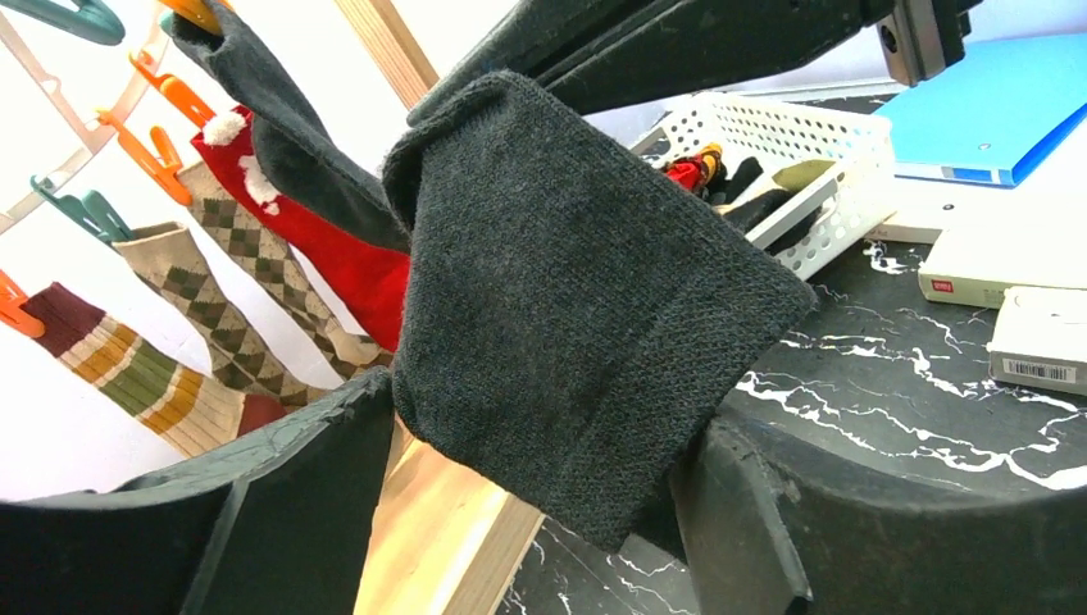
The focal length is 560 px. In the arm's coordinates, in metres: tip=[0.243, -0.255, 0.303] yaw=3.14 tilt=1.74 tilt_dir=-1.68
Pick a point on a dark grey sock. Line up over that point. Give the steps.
Dark grey sock: at (577, 295)
Where the gripper would land: (524, 378)
Offset right in the picture ≈ 0.033 m
Offset up in the picture ≈ -0.024 m, ignoring height (the point only appears above the landing spot because of the viewpoint)
Picture right, in the arm's axes = (cos(yaw), sin(yaw)) = (cos(3.14), sin(3.14)) = (-1.000, 0.002)
Picture up, in the arm's axes = (-sin(yaw), cos(yaw)) = (-0.002, -1.000)
Move = offset right × picture right + offset up × picture up = 0.033 × (-1.000, 0.002) + (-0.024) × (-0.002, -1.000) = (-0.033, 0.024) m
Goal = tip + move = (0.243, -0.255) + (-0.033, 0.024) = (0.210, -0.231) m
Length of the move = √((-0.033)² + 0.024²) = 0.041 m
Lined up to begin with (within 0.02 m)? 0.041 ≥ 0.02, so no
